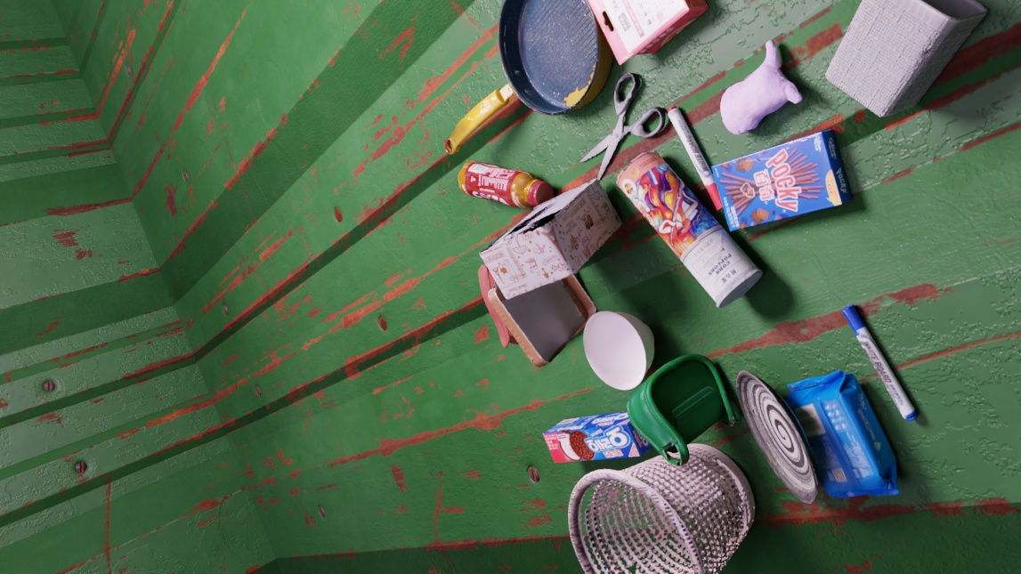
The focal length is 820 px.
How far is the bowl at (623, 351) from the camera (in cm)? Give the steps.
Edges: (618, 312), (618, 390)
True size ≈ 11.3 cm
Size in pixels = 390 - 312 = 78 px
Distance = focal length * true size / size in pixels = 820 * 11.3 / 78 = 118.8 cm
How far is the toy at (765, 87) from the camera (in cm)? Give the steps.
Edges: (724, 125), (794, 84)
True size ≈ 9.5 cm
Size in pixels = sqrt((794 - 724)^2 + (125 - 84)^2) = 81 px
Distance = focal length * true size / size in pixels = 820 * 9.5 / 81 = 96.2 cm
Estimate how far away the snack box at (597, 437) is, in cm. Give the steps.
Edges: (548, 451), (647, 441)
True size ≈ 15.6 cm
Size in pixels = sqrt((647 - 548)^2 + (451 - 441)^2) = 100 px
Distance = focal length * true size / size in pixels = 820 * 15.6 / 100 = 127.9 cm
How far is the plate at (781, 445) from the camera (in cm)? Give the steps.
Edges: (741, 370), (813, 502)
True size ≈ 18.7 cm
Size in pixels = sqrt((813 - 741)^2 + (502 - 370)^2) = 150 px
Distance = focal length * true size / size in pixels = 820 * 18.7 / 150 = 102.2 cm
